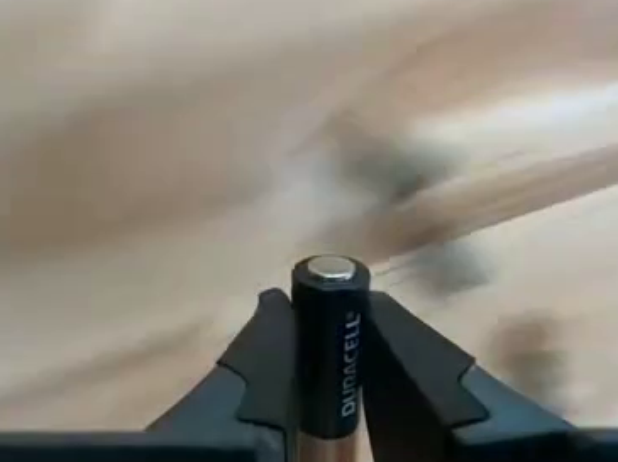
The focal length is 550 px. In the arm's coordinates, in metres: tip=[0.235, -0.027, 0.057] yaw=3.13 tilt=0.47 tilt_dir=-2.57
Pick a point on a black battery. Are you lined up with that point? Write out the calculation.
Black battery: pixel (329, 361)
Spot straight below the gripper: (223, 263)
Gap right in the picture ≈ -0.009 m (measured parallel to the ground, though from here the point appears right of the landing spot)
Gap up in the picture ≈ -0.003 m
Picture right, in the arm's axes = (cos(yaw), sin(yaw)) = (cos(3.13), sin(3.13)) = (-1.000, 0.012)
Picture up, in the arm's axes = (-sin(yaw), cos(yaw)) = (-0.012, -1.000)
Move = gap right × picture right + gap up × picture up = -0.009 × (-1.000, 0.012) + (-0.003) × (-0.012, -1.000) = (0.009, 0.003) m
New position = tip + move = (0.235, -0.027) + (0.009, 0.003) = (0.244, -0.024) m
Length of the move = √(0.009² + 0.003²) = 0.009 m
Lined up (within 0.02 m)? 0.009 < 0.02, so yes
